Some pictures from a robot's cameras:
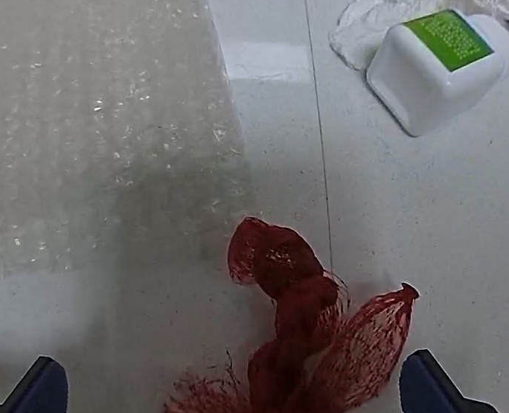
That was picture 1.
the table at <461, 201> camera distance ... 18.7 centimeters
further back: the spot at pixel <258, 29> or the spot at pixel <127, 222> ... the spot at pixel <258, 29>
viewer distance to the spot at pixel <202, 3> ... 22.0 centimeters
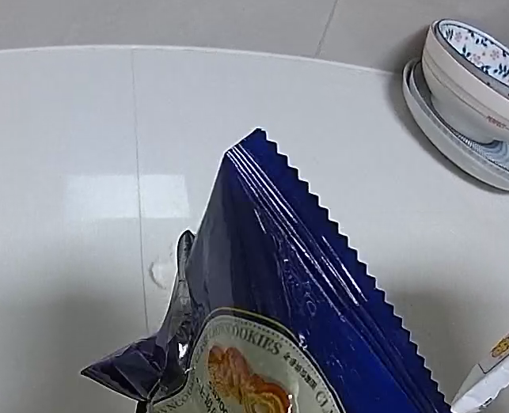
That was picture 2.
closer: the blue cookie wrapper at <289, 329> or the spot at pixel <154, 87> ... the blue cookie wrapper at <289, 329>
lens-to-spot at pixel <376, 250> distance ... 36.8 centimeters
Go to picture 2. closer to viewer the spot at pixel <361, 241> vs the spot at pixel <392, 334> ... the spot at pixel <392, 334>
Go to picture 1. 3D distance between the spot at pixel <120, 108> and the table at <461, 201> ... 15.4 centimeters
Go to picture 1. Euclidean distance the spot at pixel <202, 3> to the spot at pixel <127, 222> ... 12.5 centimeters
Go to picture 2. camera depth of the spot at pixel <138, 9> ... 42.9 centimeters
